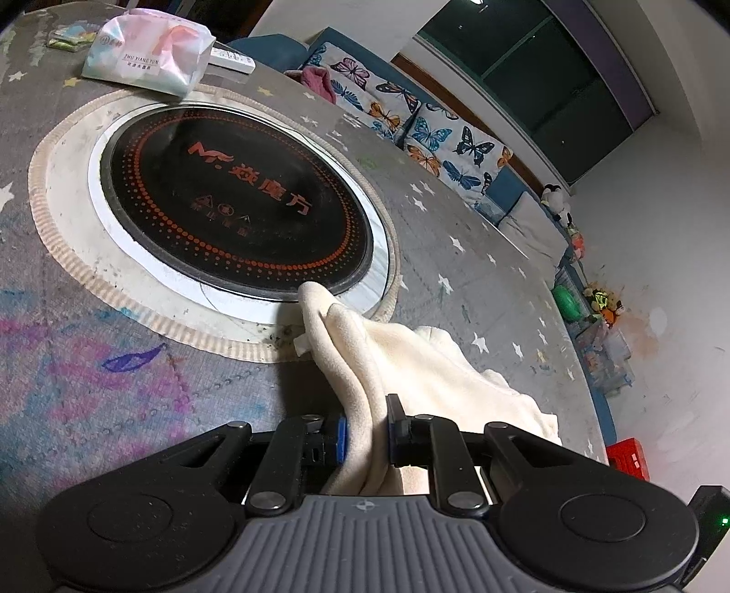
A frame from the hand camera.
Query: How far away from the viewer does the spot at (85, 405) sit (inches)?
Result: 3.7 in.
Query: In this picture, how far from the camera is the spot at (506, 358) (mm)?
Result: 331 mm.
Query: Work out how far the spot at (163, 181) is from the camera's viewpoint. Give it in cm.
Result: 18.0 cm.
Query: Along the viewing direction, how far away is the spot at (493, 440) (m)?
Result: 0.087 m.
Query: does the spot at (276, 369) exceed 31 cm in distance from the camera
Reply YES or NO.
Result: NO.
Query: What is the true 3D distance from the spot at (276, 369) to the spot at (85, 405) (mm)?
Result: 94 mm.
